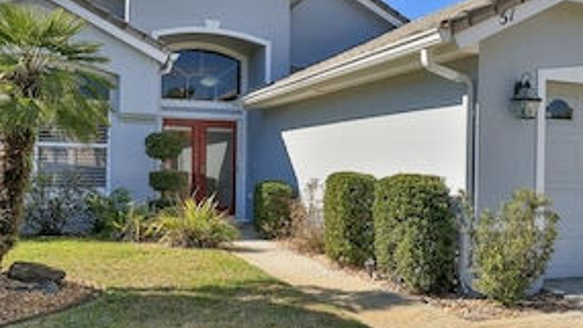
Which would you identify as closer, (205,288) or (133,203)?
(205,288)

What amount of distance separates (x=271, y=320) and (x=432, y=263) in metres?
2.56

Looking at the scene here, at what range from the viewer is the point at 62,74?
33.6 ft

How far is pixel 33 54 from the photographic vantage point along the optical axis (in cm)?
1026

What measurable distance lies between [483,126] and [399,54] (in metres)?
1.69

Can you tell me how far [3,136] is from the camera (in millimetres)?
10171

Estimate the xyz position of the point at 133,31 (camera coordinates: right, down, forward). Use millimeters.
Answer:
(-3673, -3180, 17424)

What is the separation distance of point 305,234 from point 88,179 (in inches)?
242

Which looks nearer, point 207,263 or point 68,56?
point 68,56

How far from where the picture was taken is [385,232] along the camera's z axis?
1036 centimetres

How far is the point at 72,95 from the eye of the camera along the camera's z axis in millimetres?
10104

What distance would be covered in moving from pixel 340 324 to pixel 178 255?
6.22 m

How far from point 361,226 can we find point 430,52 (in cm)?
358

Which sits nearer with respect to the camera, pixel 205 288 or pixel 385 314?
pixel 385 314

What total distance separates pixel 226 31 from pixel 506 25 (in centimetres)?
1260

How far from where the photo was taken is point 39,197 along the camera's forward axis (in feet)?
54.1

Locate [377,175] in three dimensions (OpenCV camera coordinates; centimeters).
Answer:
(159, 20, 1235)

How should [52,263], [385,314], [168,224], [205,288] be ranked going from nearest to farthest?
[385,314], [205,288], [52,263], [168,224]

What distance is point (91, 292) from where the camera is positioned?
972cm

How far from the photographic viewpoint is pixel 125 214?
54.1 ft

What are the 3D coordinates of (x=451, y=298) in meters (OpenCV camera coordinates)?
(2.20, 1.84, 9.19)

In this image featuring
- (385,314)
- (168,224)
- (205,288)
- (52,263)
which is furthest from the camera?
(168,224)

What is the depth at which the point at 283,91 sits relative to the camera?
51.1ft
